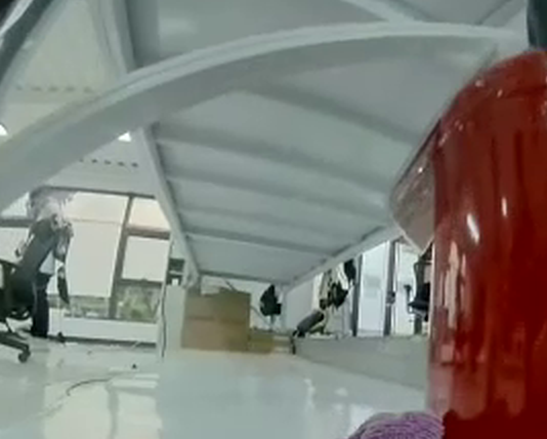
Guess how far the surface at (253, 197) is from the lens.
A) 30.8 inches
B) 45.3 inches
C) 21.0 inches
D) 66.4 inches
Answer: A
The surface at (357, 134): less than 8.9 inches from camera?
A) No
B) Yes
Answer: A
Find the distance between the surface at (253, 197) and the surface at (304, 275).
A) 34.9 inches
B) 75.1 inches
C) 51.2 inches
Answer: A
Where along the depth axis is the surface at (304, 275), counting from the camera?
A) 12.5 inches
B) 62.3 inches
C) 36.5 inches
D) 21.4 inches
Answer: B
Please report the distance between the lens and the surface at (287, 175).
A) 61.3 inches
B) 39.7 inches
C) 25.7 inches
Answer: C
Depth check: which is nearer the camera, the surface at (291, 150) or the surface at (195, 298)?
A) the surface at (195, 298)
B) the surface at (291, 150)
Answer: B
